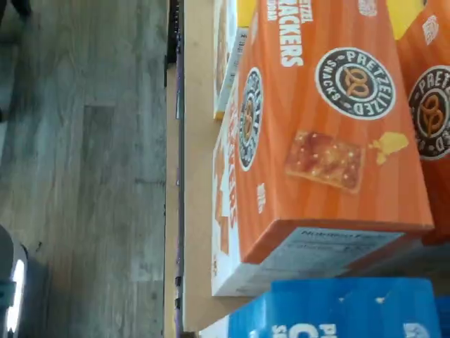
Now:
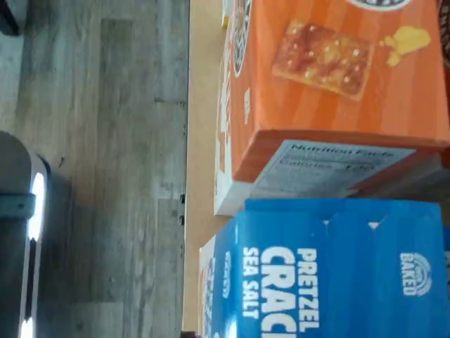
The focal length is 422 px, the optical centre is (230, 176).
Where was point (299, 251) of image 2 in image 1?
[320, 326]
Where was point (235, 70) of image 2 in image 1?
[241, 164]
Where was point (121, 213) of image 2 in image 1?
[99, 298]
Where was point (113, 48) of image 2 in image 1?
[95, 134]
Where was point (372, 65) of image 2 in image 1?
[364, 164]
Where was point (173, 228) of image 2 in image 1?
[152, 312]
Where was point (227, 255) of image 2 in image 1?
[253, 334]
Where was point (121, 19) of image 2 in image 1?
[104, 107]
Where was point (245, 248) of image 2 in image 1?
[273, 326]
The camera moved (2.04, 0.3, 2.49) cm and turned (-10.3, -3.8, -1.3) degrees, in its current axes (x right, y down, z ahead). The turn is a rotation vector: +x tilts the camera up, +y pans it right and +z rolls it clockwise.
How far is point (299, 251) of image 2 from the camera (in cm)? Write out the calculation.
Match in image 1: (320, 326)
Lens distortion: small
With the camera's turn undone = (320, 326) rotated by (10.3, 3.8, 1.3) degrees = (342, 249)
Disparity in x = 342 − 299 = 43 px
Pixels from centre = 342 − 230 = 112 px
Depth = (focal length × move right − pixels from centre × move ahead) / disparity = (422 × 2.04 − 112 × 2.49) / 43 = (860.88 − 278.88) / 43 = 582 / 43 = 13.5 cm
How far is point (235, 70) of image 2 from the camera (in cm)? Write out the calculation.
Match in image 1: (241, 164)
Lens distortion: small
With the camera's turn undone = (241, 164) rotated by (10.3, 3.8, 1.3) degrees = (271, 87)
Disparity in x = 271 − 235 = 36 px
Pixels from centre = 271 − 230 = 41 px
Depth = (focal length × move right − pixels from centre × move ahead) / disparity = (422 × 2.04 − 41 × 2.49) / 36 = (860.88 − 102.09) / 36 = 758.79 / 36 = 21.1 cm
